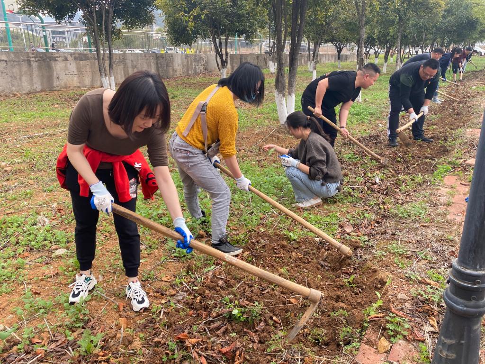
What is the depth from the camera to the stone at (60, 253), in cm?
330.3
